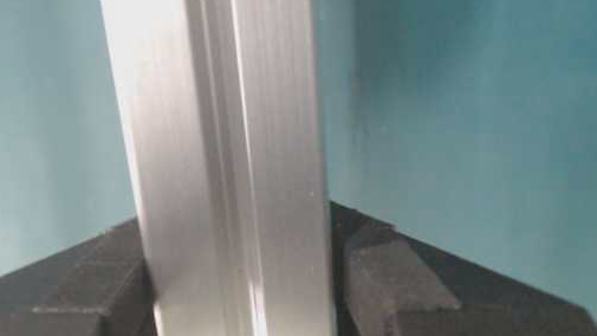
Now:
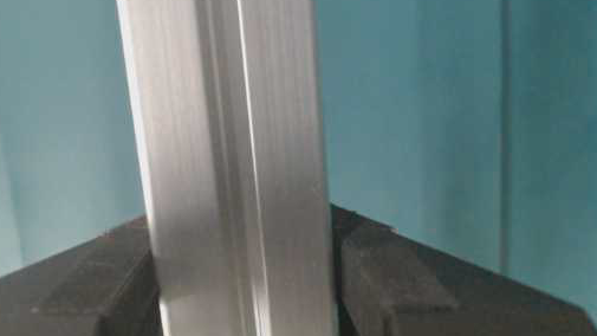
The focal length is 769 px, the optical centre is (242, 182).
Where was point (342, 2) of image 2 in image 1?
out of view
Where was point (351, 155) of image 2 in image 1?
[412, 168]
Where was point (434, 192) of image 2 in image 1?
[534, 222]
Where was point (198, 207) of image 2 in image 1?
moved
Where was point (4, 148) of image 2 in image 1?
out of view
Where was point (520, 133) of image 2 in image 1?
out of view
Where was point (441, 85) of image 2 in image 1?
[561, 66]
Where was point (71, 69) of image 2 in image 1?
out of view
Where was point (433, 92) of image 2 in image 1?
[547, 77]
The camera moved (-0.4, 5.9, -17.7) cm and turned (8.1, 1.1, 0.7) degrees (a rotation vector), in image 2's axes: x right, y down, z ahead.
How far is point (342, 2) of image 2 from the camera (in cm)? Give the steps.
In image 1: out of view, so can't triangulate
Depth ≈ 48.7 cm
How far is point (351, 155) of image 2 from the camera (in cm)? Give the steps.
In image 1: (412, 168)
Lens distortion: small
Without the rotation = (412, 168) rotated by (-8.1, -1.1, -0.7) degrees = (398, 275)
Disparity in y = 275 - 155 = 120 px
Pixels from centre = 275 - 182 = 93 px
Depth = (focal length · move down - pixels from centre · move ahead) / disparity = (769 · 5.9 - 93 · (-17.7)) / 120 = (4537.1 - (-1646.1)) / 120 = 6183.2 / 120 = 51.5 cm
